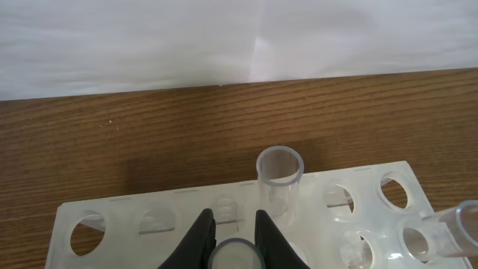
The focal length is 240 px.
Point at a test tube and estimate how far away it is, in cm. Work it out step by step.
Location: (282, 191)
Edges: (258, 183), (298, 183)
Size in pixels = 298 - 258 = 40 px
Real size: about 2.1 cm
Distance from the camera = focal length * real size / size in pixels = 240 * 2.1 / 40 = 12.6 cm
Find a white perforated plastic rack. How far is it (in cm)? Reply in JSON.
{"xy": [145, 220], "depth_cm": 12.0}
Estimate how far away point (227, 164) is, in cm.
22.8
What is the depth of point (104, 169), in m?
0.221
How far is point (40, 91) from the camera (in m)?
0.254
